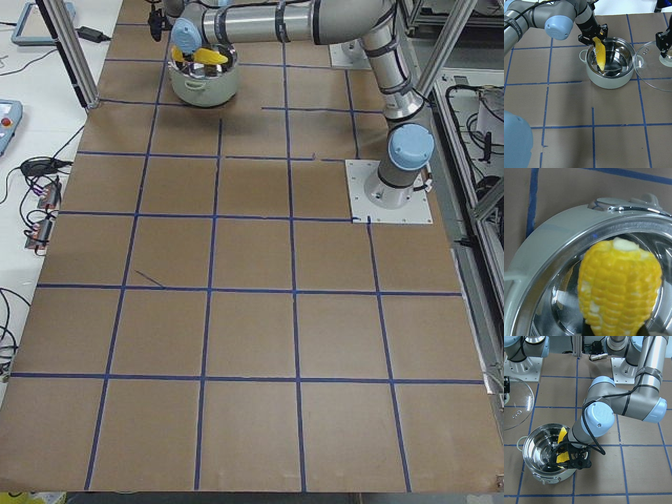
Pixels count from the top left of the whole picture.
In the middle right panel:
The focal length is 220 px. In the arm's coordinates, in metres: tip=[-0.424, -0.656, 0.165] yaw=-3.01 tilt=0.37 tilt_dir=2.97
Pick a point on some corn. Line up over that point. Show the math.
Corn: pixel (621, 287)
Where the gripper would land: (610, 324)
Offset right in the image ~ -0.008 m, ignoring height (the point only appears right of the landing spot because of the viewpoint)
Offset up in the image ~ 0.042 m
Image right, in the arm's axes = (cos(yaw), sin(yaw)) = (cos(-3.01), sin(-3.01)) = (-0.991, -0.131)
Image up, in the arm's axes = (-sin(yaw), cos(yaw)) = (0.131, -0.991)
Move = offset right * image right + offset up * image up = -0.008 * (-0.991, -0.131) + 0.042 * (0.131, -0.991) = (0.013, -0.041) m
Target = tip + move = (-0.424, -0.656) + (0.013, -0.041) = (-0.411, -0.697) m
Distance to move = sqrt(0.013**2 + (-0.041)**2) = 0.043 m
Already lined up (within 0.02 m)? 0.043 >= 0.02, so no
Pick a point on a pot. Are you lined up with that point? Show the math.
Pot: pixel (542, 273)
Where the gripper would land: (610, 324)
Offset right in the image ~ -0.041 m
Offset up in the image ~ 0.032 m
Image right, in the arm's axes = (cos(yaw), sin(yaw)) = (cos(-3.01), sin(-3.01)) = (-0.991, -0.131)
Image up, in the arm's axes = (-sin(yaw), cos(yaw)) = (0.131, -0.991)
Move = offset right * image right + offset up * image up = -0.041 * (-0.991, -0.131) + 0.032 * (0.131, -0.991) = (0.045, -0.026) m
Target = tip + move = (-0.424, -0.656) + (0.045, -0.026) = (-0.379, -0.682) m
Distance to move = sqrt(0.045**2 + (-0.026)**2) = 0.052 m
Lined up (within 0.02 m)? 0.052 >= 0.02, so no
